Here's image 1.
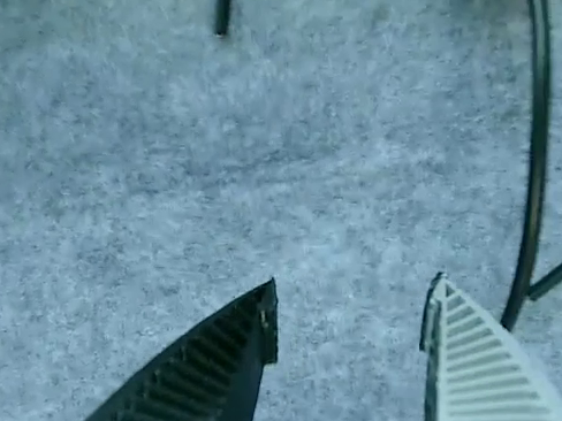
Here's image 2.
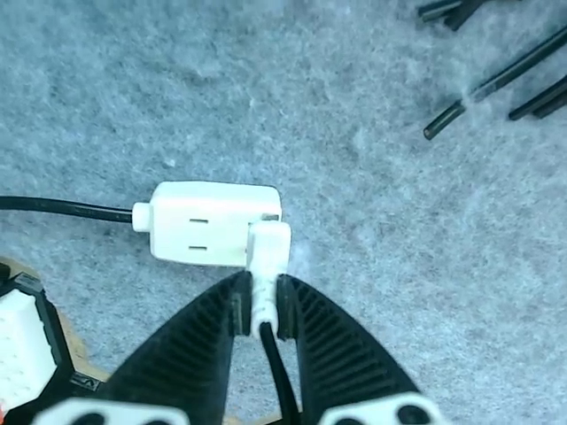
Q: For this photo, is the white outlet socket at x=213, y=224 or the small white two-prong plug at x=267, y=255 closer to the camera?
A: the small white two-prong plug
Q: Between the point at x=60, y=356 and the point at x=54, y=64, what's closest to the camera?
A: the point at x=54, y=64
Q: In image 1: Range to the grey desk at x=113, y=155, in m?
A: about 0.201m
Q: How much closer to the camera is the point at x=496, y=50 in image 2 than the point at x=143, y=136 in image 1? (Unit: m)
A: 0.054m
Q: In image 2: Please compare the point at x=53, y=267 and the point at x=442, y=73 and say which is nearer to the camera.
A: the point at x=442, y=73
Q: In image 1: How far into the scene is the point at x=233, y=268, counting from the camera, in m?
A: about 0.193m
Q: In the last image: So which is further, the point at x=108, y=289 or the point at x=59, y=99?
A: the point at x=108, y=289
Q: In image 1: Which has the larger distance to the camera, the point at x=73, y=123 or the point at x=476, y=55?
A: the point at x=73, y=123
